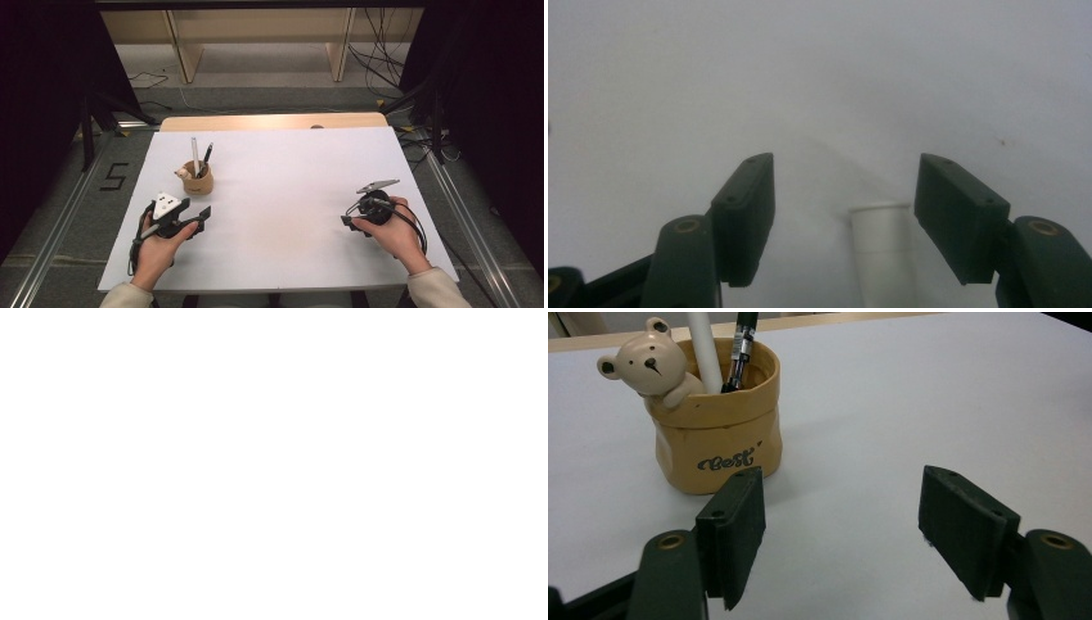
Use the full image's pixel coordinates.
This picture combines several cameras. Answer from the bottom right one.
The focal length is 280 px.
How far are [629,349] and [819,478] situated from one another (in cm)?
13.5

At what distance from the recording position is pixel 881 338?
0.39 meters

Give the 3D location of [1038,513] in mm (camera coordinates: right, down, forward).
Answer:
(160, 35, 200)

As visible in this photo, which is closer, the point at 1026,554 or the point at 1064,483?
the point at 1026,554

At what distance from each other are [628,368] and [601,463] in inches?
4.82

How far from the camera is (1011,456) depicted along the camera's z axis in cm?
24.2

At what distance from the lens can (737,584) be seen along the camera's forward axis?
0.07 metres

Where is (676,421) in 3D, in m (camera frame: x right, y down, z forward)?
(-0.072, -0.022, 0.140)

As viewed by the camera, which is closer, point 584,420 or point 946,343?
point 584,420

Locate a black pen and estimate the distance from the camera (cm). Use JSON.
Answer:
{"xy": [741, 350], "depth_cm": 16.7}

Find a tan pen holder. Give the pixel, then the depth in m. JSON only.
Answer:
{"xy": [716, 433], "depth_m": 0.150}

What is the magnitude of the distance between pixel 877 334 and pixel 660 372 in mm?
356

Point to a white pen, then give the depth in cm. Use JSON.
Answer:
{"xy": [703, 350], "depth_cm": 16.5}

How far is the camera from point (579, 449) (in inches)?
8.19

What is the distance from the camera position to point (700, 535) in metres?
0.07

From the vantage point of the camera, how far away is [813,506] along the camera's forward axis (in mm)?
190

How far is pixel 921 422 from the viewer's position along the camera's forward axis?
0.871ft

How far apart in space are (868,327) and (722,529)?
1.399 feet

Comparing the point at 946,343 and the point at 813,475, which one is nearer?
the point at 813,475

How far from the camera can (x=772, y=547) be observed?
167 millimetres
